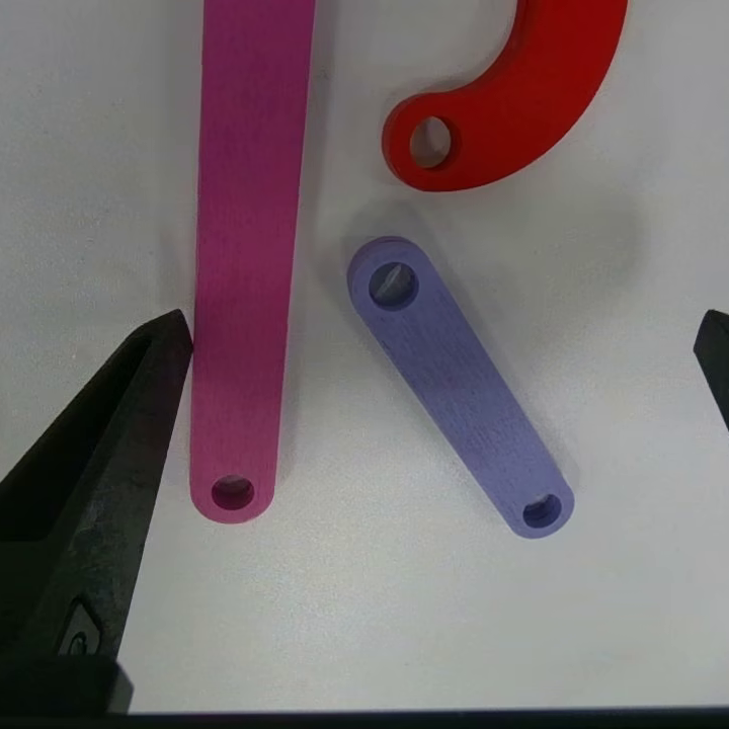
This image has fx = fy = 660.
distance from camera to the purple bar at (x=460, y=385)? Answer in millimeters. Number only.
143

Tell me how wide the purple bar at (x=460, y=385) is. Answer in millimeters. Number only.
18

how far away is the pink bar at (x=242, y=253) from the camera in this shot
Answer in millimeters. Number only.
123

